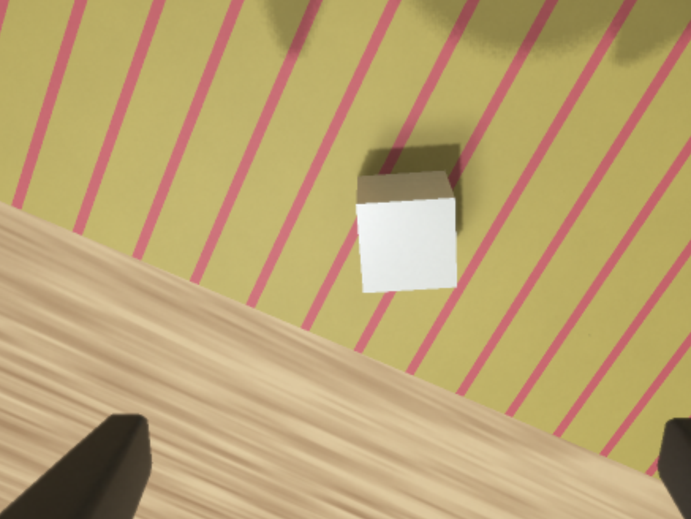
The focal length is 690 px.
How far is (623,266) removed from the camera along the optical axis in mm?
251

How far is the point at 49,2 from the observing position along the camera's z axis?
0.727 ft

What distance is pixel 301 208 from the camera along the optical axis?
0.808ft

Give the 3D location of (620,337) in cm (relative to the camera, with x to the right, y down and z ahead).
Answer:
(10.6, 3.0, 26.3)

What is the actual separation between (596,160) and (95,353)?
20.1 cm

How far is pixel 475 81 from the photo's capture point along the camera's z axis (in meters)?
0.23

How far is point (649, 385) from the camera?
0.27 metres

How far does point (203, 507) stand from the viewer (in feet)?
0.99

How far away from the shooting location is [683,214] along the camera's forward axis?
0.24 metres

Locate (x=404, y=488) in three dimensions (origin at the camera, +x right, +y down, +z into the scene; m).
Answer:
(0.025, 0.097, 0.295)

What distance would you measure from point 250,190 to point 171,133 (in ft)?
0.11

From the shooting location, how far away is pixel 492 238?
249 millimetres

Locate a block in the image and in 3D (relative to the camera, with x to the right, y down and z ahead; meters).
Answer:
(407, 231), at (0.019, -0.009, 0.216)
